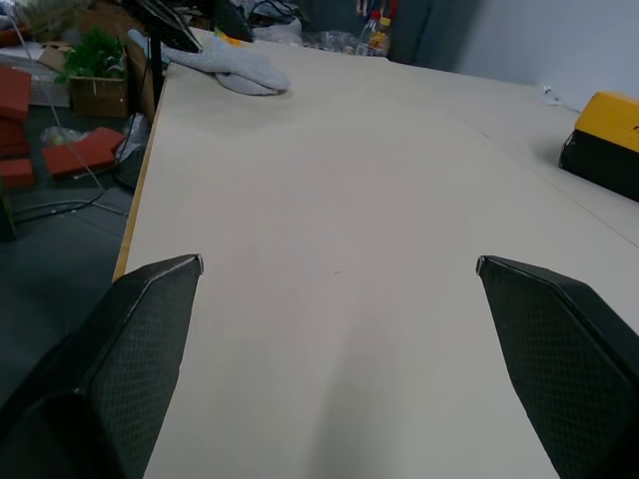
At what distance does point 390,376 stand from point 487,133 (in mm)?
427

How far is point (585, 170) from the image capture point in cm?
43.0

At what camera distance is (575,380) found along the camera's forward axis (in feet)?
0.212

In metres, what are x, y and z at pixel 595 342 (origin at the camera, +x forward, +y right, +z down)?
(0.061, 0.044, 0.017)

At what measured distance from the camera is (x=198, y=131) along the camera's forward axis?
13.54 inches

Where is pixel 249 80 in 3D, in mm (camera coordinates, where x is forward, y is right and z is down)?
(437, -80, -177)

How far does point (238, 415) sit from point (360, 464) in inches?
1.85

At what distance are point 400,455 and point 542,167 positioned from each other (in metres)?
0.403

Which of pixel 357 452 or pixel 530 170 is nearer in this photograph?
pixel 357 452

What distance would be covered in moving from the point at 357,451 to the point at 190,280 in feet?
0.302

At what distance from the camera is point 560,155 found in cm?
45.0

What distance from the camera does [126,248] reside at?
0.198m

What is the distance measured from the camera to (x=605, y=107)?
15.65 inches

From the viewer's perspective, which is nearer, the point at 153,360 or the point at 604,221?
the point at 153,360

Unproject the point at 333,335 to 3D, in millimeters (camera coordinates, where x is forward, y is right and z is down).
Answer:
(181, 7, 46)

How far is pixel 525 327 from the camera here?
8.0 centimetres

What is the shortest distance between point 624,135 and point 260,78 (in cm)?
38.9

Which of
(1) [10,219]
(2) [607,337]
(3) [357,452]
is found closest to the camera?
(2) [607,337]

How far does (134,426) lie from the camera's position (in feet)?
0.207

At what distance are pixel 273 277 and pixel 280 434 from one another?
8.4 cm

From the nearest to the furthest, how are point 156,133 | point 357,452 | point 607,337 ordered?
point 607,337
point 357,452
point 156,133

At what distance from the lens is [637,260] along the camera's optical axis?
0.296 meters

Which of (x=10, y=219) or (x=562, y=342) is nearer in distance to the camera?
(x=562, y=342)
